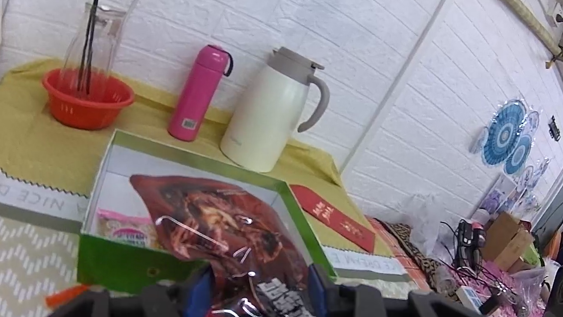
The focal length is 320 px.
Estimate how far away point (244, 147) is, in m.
0.655
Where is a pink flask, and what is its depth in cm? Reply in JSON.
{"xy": [197, 93], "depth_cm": 59.2}
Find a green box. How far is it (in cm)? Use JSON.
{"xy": [122, 265], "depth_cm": 25.7}
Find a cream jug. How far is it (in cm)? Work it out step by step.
Location: (272, 108)
Edge pixels: (244, 90), (302, 132)
Size in pixels = √((302 − 244)² + (132 − 90)²) = 72 px
Physical size ≈ 15.0 cm
Distance from the camera = focal length × physical size ÷ size in pixels = 320 × 15.0 ÷ 72 = 66.7 cm
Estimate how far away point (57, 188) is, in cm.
33.3
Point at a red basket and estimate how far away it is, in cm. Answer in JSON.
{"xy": [88, 102], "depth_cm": 42.2}
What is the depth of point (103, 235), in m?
0.301
